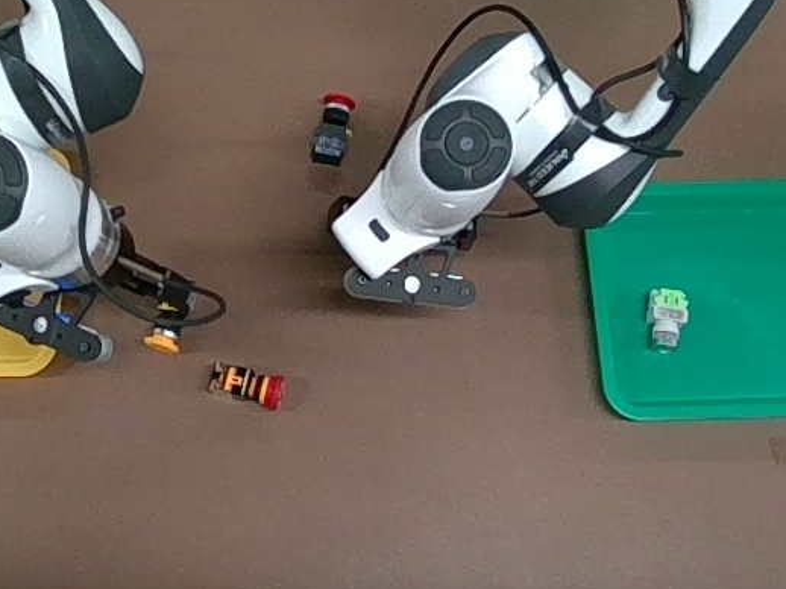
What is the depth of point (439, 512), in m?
1.021
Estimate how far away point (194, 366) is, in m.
1.068
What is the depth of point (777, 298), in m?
1.091
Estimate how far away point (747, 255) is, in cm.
110.7
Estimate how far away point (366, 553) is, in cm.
100.6
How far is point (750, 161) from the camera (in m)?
1.143
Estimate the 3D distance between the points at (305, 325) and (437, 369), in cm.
15.1
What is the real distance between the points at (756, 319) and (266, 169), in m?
0.568
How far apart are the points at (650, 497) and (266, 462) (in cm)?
40.0
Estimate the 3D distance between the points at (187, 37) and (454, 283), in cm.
49.8
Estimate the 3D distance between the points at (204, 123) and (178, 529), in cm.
46.0
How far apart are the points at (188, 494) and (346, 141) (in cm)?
42.9
